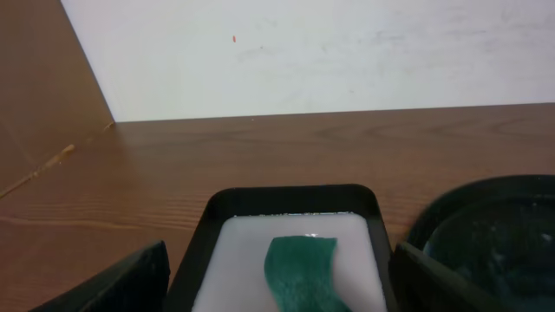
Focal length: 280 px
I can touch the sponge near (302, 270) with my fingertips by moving 2.0 cm to the right, 12.7 cm down and 10.7 cm forward.
